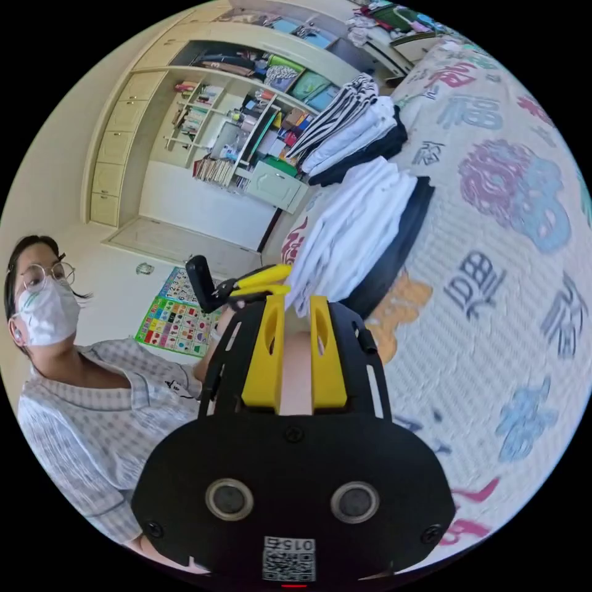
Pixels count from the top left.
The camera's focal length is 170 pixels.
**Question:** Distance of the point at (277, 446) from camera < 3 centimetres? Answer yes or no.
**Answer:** No

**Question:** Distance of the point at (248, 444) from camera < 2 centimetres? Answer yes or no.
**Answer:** No

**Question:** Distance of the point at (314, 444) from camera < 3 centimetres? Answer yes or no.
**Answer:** No

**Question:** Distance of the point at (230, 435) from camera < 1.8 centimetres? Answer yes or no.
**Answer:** No

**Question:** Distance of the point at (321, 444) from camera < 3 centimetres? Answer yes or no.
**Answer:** No

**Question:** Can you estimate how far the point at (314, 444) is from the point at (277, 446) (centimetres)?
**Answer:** About 1.1 centimetres

